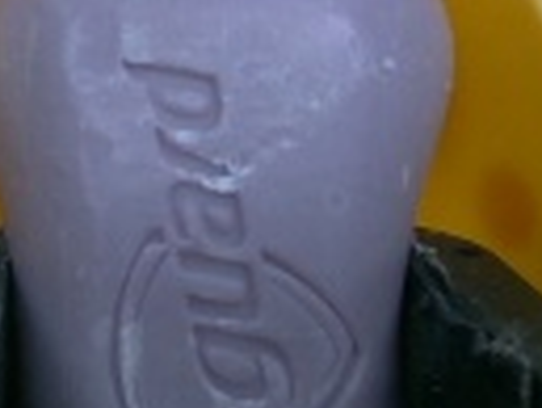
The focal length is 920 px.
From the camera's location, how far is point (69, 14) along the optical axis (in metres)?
0.082

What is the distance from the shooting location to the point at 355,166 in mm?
86

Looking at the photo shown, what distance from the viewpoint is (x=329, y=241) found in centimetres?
8.4

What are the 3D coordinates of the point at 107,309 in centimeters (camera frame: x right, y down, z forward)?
(-1.5, 0.9, 7.9)

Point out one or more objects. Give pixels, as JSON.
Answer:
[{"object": "bright yellow-orange dish", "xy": [518, 124]}]

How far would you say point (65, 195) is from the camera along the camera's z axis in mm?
81

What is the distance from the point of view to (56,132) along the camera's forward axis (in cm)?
8.1

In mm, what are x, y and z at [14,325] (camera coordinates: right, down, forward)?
(-25, 12, 85)

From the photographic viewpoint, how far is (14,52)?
83 mm

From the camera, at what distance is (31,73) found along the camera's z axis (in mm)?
82

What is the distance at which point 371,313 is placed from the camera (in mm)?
87
